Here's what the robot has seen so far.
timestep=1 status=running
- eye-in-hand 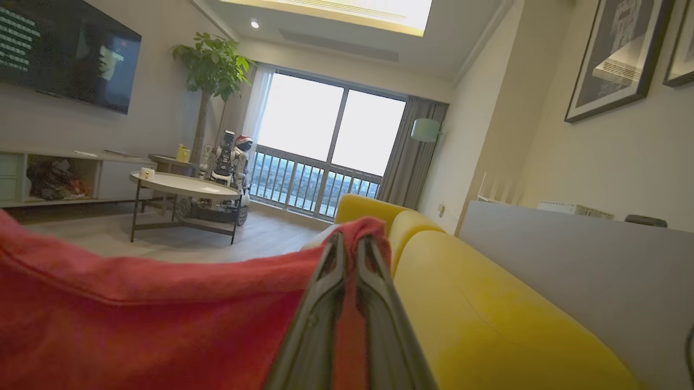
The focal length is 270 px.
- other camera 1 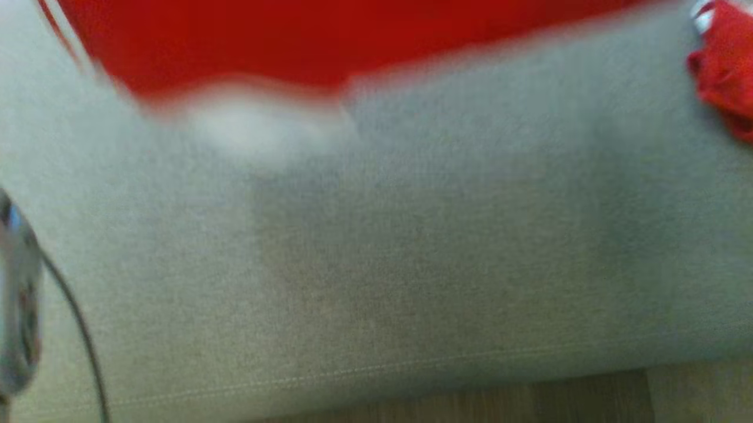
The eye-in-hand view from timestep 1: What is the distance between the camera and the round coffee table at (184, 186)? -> 6.5 feet.
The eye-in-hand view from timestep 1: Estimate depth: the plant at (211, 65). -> 9.4 feet.
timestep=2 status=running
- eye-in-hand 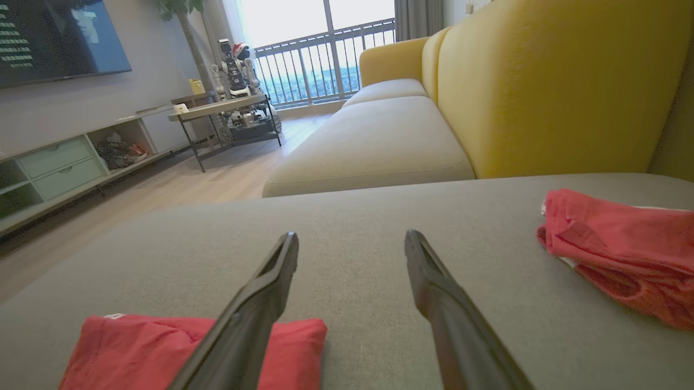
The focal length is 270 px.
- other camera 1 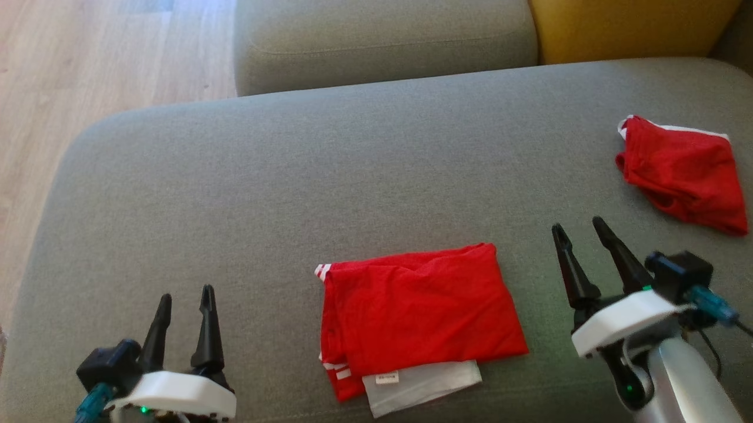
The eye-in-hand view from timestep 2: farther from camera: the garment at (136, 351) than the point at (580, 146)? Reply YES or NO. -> NO.
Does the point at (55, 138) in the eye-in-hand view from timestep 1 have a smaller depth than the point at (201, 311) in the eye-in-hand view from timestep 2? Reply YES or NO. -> NO.
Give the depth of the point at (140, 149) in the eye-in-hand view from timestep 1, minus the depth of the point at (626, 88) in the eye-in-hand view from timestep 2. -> 7.4 feet.
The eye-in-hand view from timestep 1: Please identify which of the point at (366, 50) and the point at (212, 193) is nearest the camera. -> The point at (212, 193).
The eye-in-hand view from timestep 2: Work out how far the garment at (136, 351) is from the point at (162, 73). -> 11.7 feet.
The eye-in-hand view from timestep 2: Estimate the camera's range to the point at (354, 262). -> 1.0 feet.
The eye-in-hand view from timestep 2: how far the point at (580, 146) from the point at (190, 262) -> 2.3 feet.
